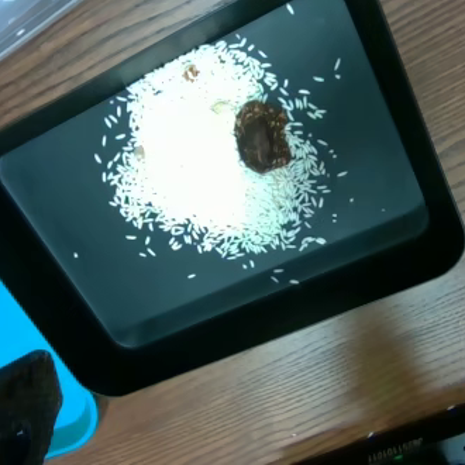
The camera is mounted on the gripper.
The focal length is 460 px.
How far is it, along the gripper's heading, from the fingertips to the black tray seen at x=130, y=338? Roughly is fine. Reply in plain English.
Answer:
Depth-wise, along the approach, the black tray lies in front of the fingers by 20 cm.
is the black tray more right than the gripper fingers
Reply YES or NO.
Answer:
NO
